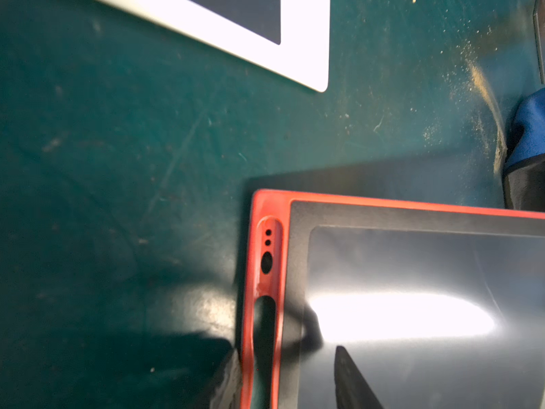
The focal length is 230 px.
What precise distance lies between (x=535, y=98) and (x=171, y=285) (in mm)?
456

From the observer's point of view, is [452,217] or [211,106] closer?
[211,106]

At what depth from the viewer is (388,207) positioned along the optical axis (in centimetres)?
9.5

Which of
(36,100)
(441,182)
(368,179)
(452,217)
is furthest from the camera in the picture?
(441,182)

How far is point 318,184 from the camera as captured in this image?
112 millimetres

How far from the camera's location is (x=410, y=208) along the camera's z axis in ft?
0.324

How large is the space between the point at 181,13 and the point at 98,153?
0.046 meters

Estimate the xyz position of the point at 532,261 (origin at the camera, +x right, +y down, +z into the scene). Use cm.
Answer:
(15.4, 3.1, 12.3)

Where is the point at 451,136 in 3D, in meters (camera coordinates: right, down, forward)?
(0.156, -0.055, 0.192)

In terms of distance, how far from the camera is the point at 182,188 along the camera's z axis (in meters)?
0.079

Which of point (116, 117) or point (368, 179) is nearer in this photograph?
point (116, 117)

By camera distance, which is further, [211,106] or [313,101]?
[313,101]

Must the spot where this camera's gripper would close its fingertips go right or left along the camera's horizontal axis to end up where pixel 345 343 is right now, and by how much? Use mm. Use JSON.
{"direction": "right", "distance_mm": 25}

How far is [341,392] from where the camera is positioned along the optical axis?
0.239ft

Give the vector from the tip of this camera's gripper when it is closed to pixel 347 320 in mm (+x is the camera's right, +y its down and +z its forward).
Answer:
(26, -11, 1)

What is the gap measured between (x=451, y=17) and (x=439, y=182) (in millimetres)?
118

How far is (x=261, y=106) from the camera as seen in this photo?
0.092 metres

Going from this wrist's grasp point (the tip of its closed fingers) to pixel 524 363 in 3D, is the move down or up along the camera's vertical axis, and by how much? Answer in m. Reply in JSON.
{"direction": "down", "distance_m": 0.041}

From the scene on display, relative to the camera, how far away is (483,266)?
114 mm

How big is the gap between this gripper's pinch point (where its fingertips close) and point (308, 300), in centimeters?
2.4

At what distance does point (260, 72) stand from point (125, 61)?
4.3 cm

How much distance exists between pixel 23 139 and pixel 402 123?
0.174 meters

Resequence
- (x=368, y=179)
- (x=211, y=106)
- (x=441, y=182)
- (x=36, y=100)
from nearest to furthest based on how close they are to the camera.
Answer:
(x=36, y=100) < (x=211, y=106) < (x=368, y=179) < (x=441, y=182)

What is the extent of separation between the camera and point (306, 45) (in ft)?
0.329

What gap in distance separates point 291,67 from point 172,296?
0.093 m

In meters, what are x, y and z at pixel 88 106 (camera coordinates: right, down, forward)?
(-0.049, -0.024, 0.066)

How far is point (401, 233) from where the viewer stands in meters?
0.099
